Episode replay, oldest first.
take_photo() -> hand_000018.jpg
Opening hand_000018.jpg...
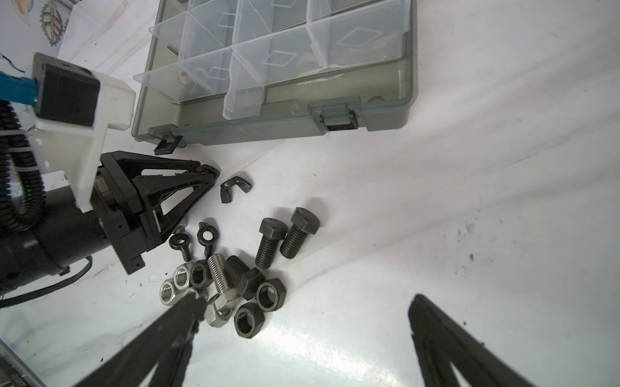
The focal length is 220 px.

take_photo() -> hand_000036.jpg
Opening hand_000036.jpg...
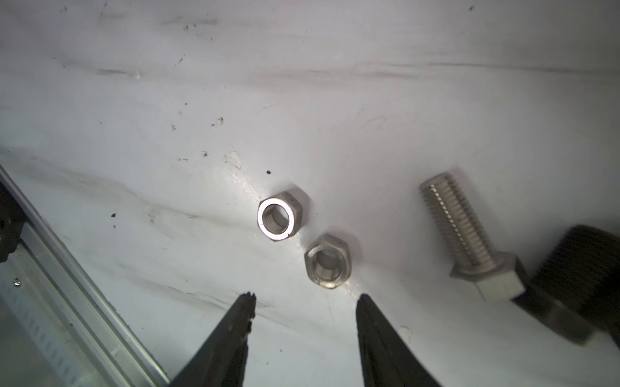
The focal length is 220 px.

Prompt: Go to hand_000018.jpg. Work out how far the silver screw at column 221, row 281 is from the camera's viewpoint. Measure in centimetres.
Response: 20.7

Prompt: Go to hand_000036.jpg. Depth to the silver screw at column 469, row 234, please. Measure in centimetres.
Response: 9.1

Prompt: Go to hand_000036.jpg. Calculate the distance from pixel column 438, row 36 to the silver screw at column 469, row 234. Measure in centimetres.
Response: 8.4

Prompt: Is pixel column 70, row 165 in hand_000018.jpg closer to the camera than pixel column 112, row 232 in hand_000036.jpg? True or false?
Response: True.

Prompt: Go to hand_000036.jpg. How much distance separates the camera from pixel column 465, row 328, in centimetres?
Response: 11.1

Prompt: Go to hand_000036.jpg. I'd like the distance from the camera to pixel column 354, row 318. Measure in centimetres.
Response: 12.8

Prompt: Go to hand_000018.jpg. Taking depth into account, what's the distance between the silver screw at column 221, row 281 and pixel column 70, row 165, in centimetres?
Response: 14.4

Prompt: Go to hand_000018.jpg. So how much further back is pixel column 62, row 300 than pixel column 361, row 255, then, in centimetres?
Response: 16.0

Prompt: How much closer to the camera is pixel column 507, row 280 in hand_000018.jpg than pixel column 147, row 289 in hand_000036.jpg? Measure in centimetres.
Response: 3.8

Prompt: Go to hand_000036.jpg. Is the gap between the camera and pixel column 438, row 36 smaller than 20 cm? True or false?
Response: True.

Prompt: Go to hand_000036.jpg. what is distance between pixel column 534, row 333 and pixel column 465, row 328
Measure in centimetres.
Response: 2.8

